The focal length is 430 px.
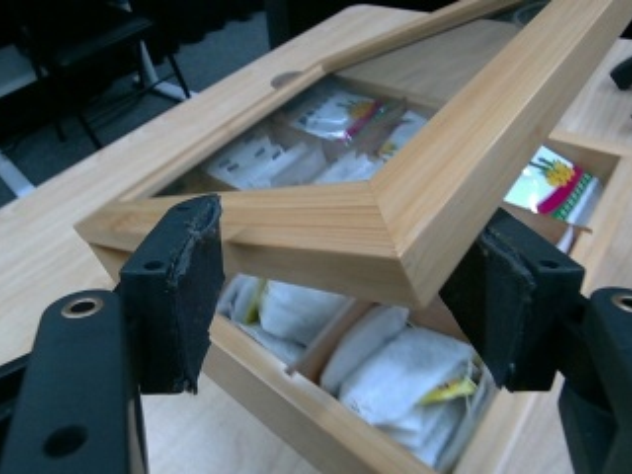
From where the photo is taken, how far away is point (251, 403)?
220 millimetres

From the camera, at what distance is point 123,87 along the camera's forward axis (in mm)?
2151

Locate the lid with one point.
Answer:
(437, 178)

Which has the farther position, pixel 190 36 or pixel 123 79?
pixel 190 36

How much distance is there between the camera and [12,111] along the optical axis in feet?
5.973

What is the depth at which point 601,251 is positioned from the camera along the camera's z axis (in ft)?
0.652

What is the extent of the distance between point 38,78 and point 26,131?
1.536 ft

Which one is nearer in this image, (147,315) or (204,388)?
(147,315)

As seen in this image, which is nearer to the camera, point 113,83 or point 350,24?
point 350,24

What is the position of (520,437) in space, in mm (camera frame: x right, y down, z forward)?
(101, 100, 215)

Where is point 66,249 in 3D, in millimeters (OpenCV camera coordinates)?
(-208, 11, 348)

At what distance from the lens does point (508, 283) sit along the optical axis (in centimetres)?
8.1

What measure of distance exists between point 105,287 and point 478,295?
295mm

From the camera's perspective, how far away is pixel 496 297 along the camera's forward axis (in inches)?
3.37

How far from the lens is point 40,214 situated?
386 mm

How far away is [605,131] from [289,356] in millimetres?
351

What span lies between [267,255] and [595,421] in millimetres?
71

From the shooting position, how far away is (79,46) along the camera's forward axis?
1.431m
